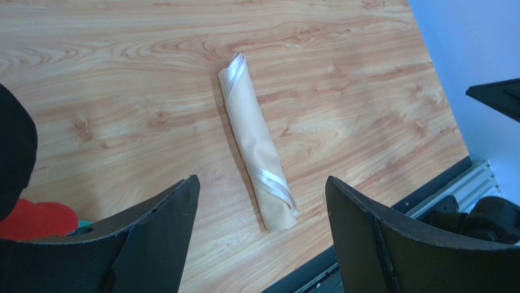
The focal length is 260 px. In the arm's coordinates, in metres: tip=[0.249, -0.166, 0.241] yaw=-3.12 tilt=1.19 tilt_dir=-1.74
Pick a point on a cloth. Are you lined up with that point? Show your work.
Cloth: at (277, 204)
Going straight down, the gripper lands at: (190, 204)
Error right in the image ≈ 0.113 m
Error up in the image ≈ 0.002 m
Image right, in the arm's axes = (cos(yaw), sin(yaw)) = (cos(-3.12), sin(-3.12)) = (-1.000, -0.022)
Image up, in the arm's axes = (-sin(yaw), cos(yaw)) = (0.022, -1.000)
Move = error right · image right + error up · image up = 0.113 · (-1.000, -0.022) + 0.002 · (0.022, -1.000) = (-0.113, -0.004) m
Goal = tip + move = (0.249, -0.166) + (-0.113, -0.004) = (0.136, -0.170) m
Distance to move = √((-0.113)² + (-0.004)²) = 0.113 m
Lined up (within 0.02 m)? 0.113 ≥ 0.02, so no
